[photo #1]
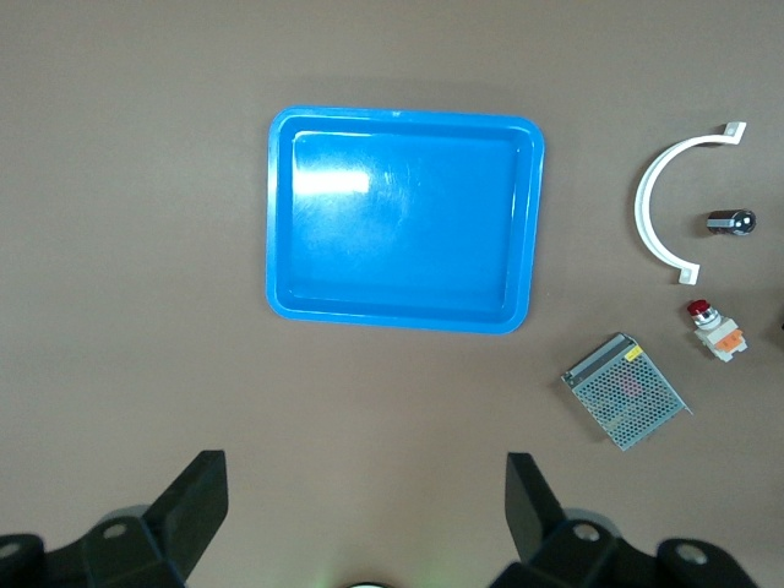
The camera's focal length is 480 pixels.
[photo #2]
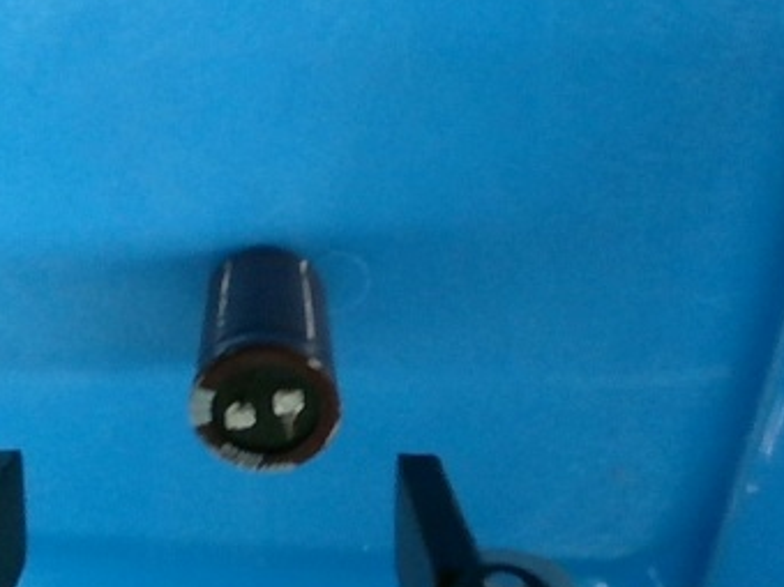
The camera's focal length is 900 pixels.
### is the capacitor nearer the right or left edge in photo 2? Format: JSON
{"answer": "left"}

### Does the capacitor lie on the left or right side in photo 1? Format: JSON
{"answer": "right"}

